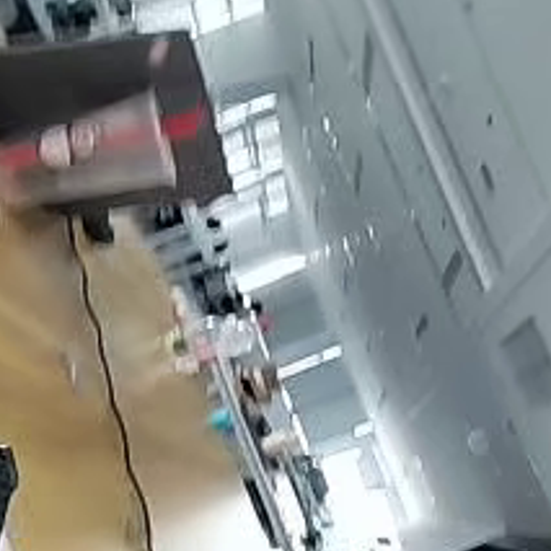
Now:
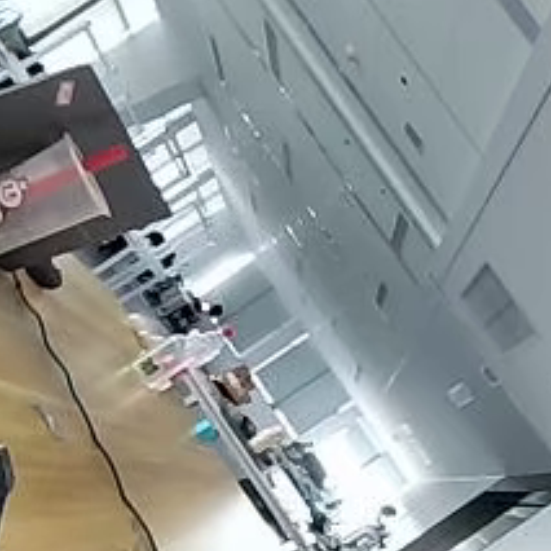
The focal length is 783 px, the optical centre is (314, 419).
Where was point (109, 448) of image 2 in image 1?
[125, 416]
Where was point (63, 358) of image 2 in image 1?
[99, 316]
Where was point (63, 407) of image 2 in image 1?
[88, 364]
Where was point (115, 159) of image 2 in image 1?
[193, 128]
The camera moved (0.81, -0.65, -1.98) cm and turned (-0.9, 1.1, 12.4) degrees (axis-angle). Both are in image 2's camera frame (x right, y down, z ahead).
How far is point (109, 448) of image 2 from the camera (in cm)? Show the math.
In image 1: (125, 416)
Lens distortion: small
Corrected for the turn = (125, 416) rotated by (0.9, -1.1, -12.4) degrees = (112, 446)
Parallax in x = 112 - 109 = 3 px, too small to triangulate
Depth: about 93.3 cm
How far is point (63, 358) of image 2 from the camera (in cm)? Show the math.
In image 1: (99, 316)
Lens distortion: small
Corrected for the turn = (99, 316) rotated by (0.9, -1.1, -12.4) degrees = (64, 354)
Parallax in y = 354 - 358 = -4 px, too small to triangulate
Depth: about 100.8 cm
